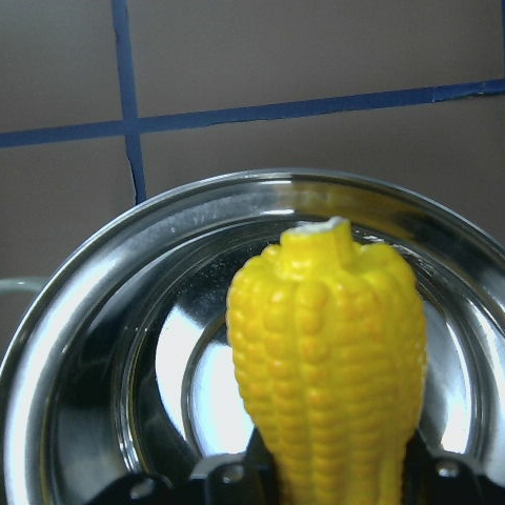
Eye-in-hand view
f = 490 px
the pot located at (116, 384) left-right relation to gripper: Left.
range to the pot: 24.6 cm.
